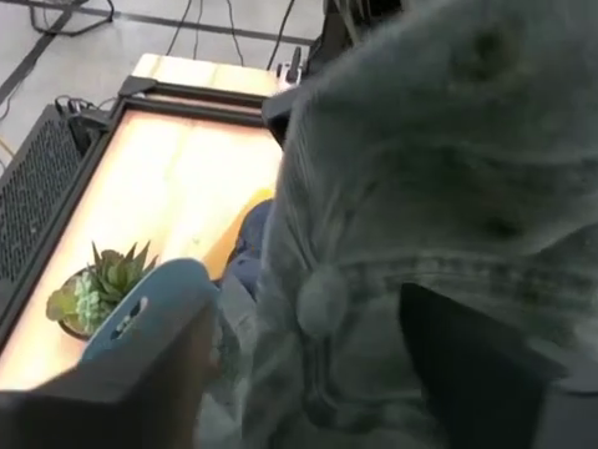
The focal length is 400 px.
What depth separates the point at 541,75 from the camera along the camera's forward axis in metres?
0.089

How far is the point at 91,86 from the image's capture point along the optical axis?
2.098 meters

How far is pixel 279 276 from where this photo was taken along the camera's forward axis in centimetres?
10.0

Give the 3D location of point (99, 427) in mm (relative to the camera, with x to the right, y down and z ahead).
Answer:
(-25, 26, 48)

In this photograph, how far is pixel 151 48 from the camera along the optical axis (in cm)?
236.3

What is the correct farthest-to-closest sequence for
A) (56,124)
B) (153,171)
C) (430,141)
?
(56,124), (153,171), (430,141)

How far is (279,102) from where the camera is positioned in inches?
8.88

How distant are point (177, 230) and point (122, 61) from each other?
205.9 cm

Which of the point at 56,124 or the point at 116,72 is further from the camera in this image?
the point at 116,72

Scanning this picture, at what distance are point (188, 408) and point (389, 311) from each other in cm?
5.5

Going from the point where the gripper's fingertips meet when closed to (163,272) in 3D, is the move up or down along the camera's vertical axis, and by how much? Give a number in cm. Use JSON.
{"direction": "down", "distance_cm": 3.5}

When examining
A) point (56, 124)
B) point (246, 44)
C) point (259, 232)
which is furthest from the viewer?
point (246, 44)

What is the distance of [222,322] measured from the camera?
0.446m

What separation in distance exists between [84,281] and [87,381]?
44.0cm

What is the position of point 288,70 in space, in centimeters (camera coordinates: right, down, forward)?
(-2.4, -32.7, 86.1)

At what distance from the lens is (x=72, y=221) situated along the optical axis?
60.2 centimetres

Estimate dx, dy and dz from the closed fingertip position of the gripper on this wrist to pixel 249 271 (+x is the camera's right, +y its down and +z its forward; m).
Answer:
(-0.060, 0.035, 0.367)

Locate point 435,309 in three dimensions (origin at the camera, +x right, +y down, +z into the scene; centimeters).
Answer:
(2.9, 1.9, 9.0)

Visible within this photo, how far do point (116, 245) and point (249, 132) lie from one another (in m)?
0.326

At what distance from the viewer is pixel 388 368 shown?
10.6 centimetres

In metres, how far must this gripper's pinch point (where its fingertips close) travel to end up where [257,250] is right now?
0.422

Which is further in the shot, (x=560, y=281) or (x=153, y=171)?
(x=153, y=171)

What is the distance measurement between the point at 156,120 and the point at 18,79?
1914mm

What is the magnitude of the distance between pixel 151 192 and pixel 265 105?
481 mm

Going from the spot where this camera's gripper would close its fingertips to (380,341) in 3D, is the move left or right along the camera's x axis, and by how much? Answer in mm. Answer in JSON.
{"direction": "right", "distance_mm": 20}

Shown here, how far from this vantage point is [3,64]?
2.118 m

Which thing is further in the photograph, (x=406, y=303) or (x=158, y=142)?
(x=158, y=142)
